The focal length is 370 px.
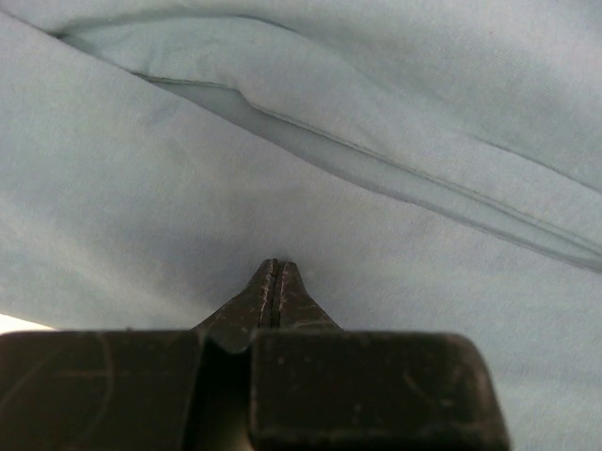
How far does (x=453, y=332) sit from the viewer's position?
14.1 cm

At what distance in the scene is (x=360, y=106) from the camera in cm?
12.9

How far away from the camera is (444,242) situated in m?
0.134

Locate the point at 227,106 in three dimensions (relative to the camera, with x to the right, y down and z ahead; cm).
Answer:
(-2.5, -4.6, 13.8)

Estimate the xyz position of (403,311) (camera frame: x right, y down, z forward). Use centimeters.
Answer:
(4.2, 3.2, 14.1)

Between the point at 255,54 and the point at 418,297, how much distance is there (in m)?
0.108

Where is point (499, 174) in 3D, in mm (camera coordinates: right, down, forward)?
(72, -19, 128)

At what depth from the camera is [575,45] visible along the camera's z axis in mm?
114

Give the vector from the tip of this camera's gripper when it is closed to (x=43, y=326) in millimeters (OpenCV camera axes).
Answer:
(-98, 23, 1)

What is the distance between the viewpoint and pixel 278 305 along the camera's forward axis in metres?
0.097

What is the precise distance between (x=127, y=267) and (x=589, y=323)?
174mm

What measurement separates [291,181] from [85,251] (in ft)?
0.270

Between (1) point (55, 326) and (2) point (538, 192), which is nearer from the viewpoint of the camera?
(2) point (538, 192)

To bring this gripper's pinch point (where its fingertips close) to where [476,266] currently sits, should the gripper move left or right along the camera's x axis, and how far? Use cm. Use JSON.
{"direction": "right", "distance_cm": 7.3}

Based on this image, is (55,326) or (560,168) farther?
(55,326)

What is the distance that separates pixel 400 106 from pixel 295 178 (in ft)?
0.147

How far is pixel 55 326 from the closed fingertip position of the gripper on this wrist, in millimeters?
95

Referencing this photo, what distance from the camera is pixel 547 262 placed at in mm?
134

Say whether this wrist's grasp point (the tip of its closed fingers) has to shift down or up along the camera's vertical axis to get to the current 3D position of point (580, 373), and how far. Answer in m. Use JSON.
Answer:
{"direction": "down", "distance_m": 0.038}

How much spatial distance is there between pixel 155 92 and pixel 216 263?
0.224 feet

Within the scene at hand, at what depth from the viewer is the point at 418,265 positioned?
137mm

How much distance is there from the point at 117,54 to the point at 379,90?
0.099m

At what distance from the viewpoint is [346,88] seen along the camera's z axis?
130 mm

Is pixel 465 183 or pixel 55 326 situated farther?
pixel 55 326

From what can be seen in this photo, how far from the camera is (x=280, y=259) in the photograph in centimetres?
14.2
